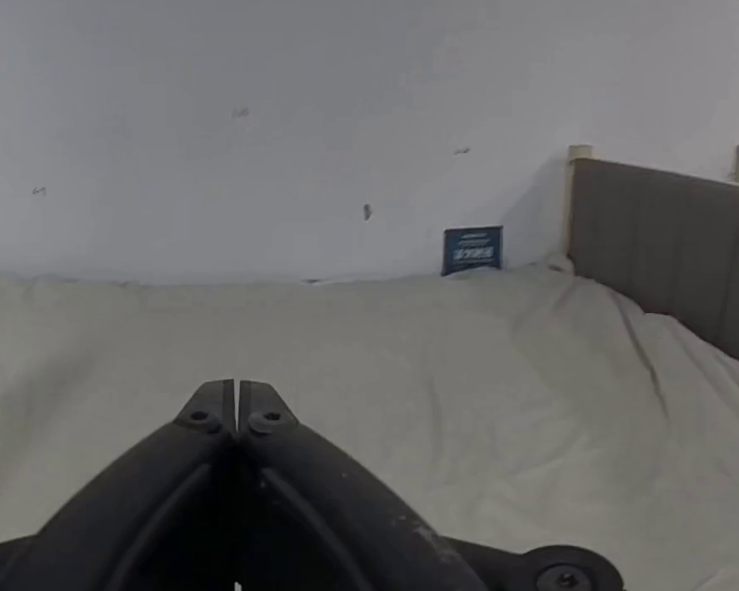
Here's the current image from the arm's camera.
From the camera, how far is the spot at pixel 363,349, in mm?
897mm
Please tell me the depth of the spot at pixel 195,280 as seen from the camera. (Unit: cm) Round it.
128cm
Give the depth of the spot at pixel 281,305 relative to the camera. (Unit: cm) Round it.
110cm
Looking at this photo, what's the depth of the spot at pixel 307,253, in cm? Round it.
130cm
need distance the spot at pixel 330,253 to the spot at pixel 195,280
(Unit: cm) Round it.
39cm
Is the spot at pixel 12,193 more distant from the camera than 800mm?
yes
